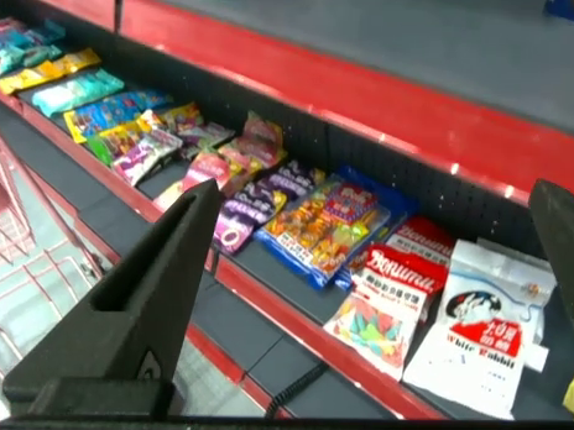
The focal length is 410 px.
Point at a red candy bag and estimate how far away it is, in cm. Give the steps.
Pixel: (374, 320)
Endpoints: (361, 355), (409, 253)
Size in pixels = √((409 - 361)² + (355 - 253)²) = 113 px
True size ≈ 16.6 cm
Distance from the camera = focal length × true size / size in pixels = 410 × 16.6 / 113 = 60.2 cm
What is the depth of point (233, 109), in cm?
96.3
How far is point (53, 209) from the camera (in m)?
1.167
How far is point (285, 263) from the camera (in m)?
0.670
